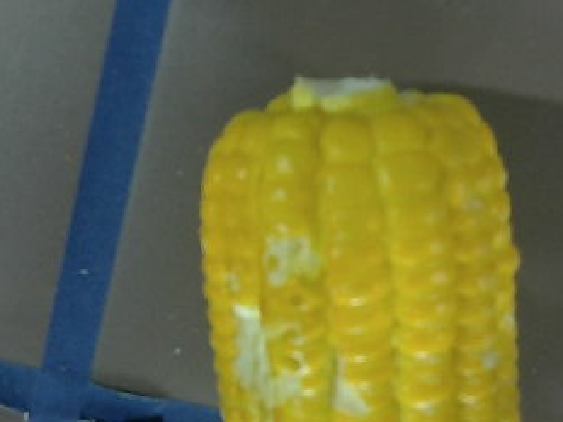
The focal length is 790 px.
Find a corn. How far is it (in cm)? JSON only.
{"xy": [359, 254], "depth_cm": 10.8}
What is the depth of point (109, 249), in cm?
15.6
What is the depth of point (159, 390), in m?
0.16
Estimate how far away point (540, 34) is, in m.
0.15
